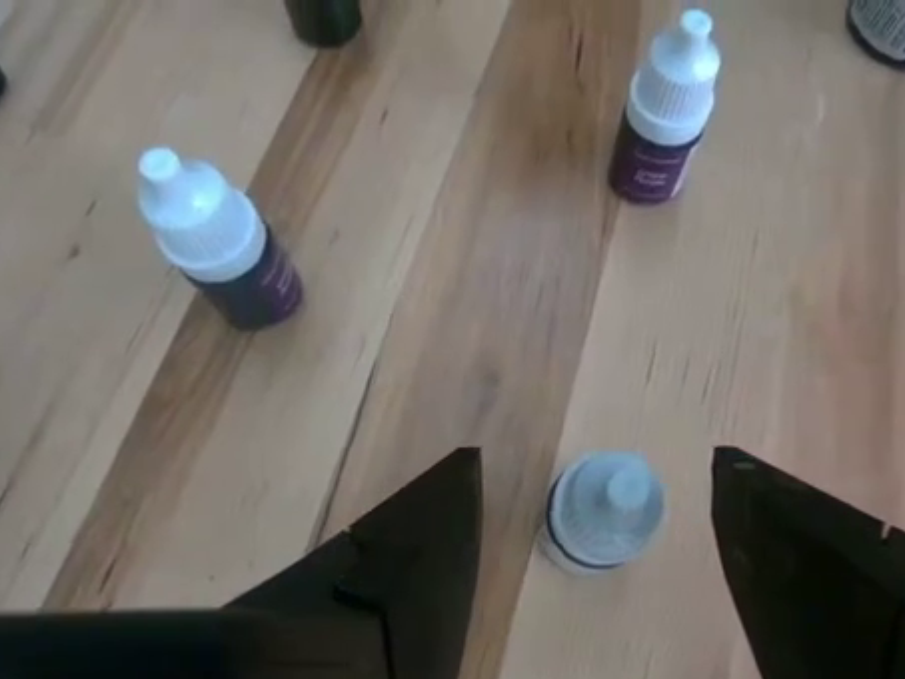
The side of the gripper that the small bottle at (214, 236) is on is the left.
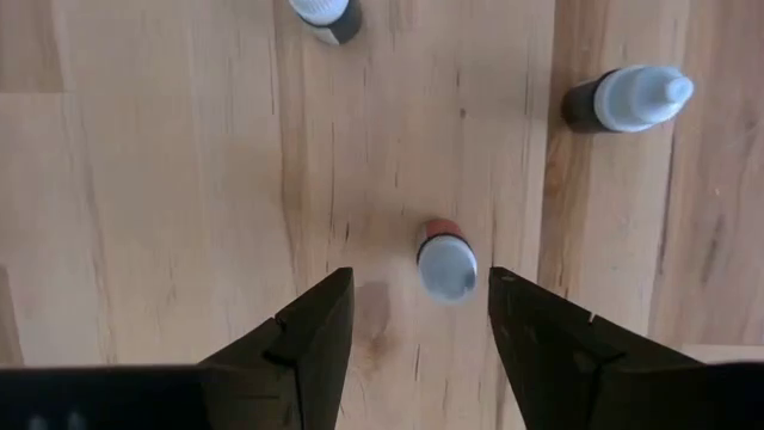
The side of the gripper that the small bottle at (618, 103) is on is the right.
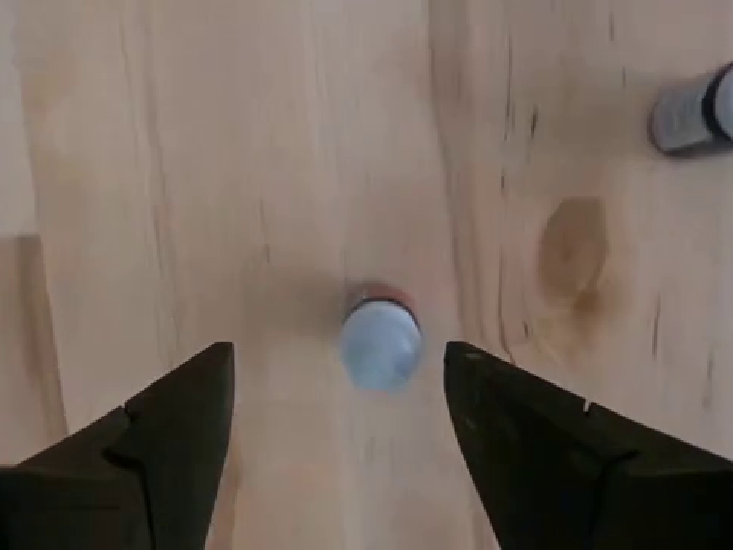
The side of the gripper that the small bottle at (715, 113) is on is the right.
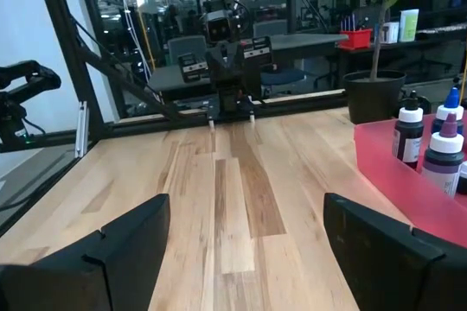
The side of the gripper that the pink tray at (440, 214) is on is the right.
